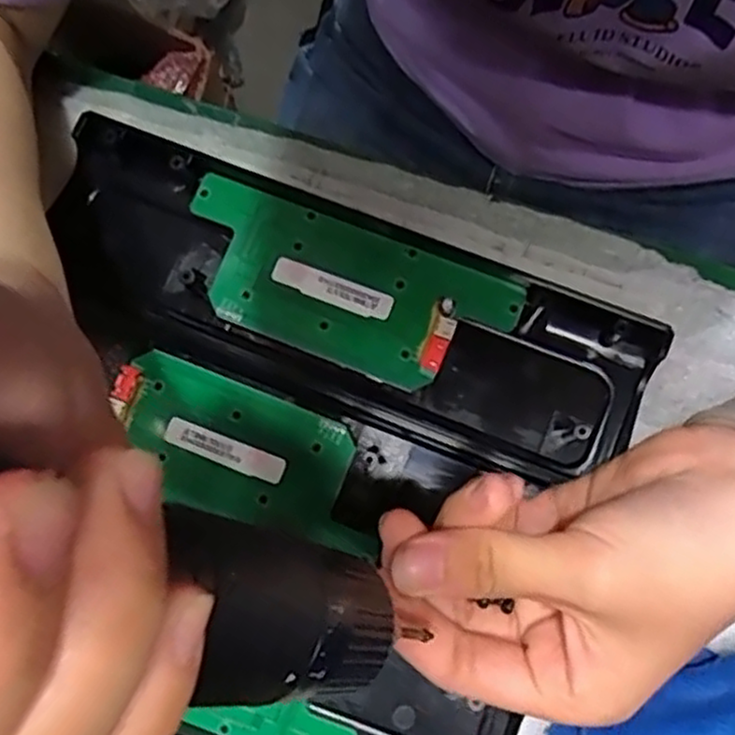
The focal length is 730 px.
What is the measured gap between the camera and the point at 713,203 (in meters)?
0.481

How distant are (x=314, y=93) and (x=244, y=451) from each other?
32.4cm

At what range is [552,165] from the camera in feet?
1.519

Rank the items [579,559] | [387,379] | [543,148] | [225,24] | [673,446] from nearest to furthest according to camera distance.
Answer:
[579,559] → [673,446] → [387,379] → [543,148] → [225,24]

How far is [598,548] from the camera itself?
0.198 m

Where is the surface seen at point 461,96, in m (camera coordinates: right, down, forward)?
(0.058, -0.168, 0.456)

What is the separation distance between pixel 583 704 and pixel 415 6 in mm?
375

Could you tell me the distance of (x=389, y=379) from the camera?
283mm

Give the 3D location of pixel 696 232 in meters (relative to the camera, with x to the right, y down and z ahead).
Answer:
(0.216, -0.089, 0.483)

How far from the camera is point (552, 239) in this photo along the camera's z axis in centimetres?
30.3

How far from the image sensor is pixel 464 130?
18.56 inches

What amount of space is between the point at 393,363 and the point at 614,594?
122 mm

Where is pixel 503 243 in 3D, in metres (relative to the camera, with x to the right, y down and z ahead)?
(0.056, -0.051, 0.304)

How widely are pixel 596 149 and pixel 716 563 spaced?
0.303 metres

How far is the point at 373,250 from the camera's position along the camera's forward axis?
0.961 ft

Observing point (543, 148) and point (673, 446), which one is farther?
point (543, 148)

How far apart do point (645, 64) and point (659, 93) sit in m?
0.082

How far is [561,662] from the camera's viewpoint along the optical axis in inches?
8.47

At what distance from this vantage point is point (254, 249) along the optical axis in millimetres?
294

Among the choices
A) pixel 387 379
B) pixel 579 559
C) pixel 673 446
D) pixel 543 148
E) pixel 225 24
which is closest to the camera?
pixel 579 559

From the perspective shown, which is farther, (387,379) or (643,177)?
(643,177)

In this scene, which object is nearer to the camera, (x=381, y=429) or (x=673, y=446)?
(x=673, y=446)

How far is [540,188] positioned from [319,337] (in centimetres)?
25.1
